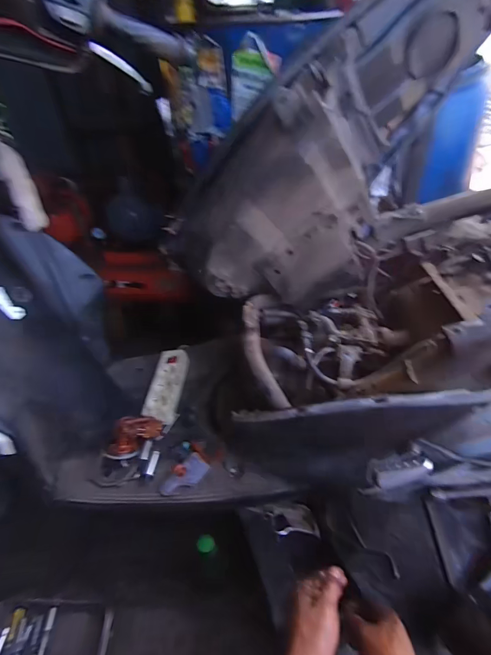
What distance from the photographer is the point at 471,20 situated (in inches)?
22.05

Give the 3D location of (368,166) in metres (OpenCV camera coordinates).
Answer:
(0.233, -0.303, 0.641)

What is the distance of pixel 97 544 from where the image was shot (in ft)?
2.424

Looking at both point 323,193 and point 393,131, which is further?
point 393,131

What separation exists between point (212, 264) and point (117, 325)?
676mm

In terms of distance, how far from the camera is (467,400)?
39.5 cm

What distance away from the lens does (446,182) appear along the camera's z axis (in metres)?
1.431

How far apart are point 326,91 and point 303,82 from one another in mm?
64

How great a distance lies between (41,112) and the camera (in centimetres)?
102.7

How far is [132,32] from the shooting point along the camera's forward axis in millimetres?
456

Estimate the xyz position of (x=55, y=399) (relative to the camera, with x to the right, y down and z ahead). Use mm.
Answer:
(-337, 129, 598)

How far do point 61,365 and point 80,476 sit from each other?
0.213 metres

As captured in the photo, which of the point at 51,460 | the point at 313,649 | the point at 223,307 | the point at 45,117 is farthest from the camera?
the point at 45,117

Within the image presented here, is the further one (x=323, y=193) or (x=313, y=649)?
(x=323, y=193)

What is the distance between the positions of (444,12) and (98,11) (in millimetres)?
519

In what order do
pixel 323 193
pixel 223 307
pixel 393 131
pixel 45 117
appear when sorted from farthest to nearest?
pixel 45 117 > pixel 223 307 > pixel 393 131 > pixel 323 193

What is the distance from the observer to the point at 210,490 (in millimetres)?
565

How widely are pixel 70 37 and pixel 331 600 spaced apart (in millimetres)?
796

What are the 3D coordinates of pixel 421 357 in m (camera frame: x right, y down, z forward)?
(0.218, 0.038, 0.414)

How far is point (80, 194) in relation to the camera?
1.125 meters

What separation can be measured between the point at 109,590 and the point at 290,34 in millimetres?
1084

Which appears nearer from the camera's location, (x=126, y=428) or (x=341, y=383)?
(x=341, y=383)

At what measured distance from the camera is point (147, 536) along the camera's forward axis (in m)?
0.705
